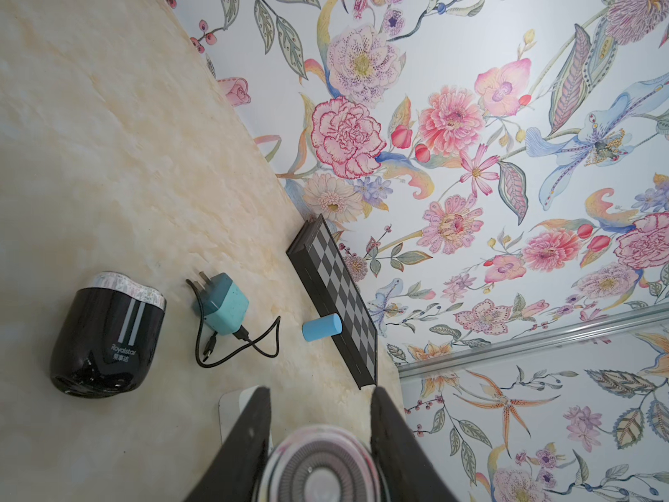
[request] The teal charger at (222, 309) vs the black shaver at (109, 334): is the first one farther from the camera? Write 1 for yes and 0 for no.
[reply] 1
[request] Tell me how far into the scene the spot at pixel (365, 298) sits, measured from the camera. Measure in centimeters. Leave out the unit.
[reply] 80.2
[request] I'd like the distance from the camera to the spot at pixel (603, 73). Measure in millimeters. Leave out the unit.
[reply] 473
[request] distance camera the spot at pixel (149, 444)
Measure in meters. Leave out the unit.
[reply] 0.197
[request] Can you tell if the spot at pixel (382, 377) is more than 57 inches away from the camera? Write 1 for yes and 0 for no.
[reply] 0
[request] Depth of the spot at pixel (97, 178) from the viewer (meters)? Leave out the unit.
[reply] 0.221
